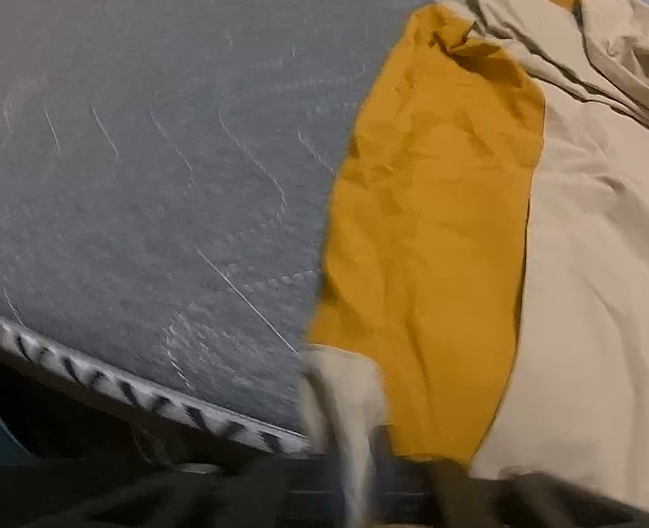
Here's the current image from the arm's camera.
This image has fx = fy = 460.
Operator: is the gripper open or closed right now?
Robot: it's hard to tell, since the dark shapes along the bottom edge are too blurry to make out.
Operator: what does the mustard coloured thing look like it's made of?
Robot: woven fabric, maybe cotton
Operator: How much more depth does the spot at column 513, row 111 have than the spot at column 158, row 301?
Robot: 8.4cm
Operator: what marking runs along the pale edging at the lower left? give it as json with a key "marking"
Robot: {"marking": "a row of dark slanted dashes"}
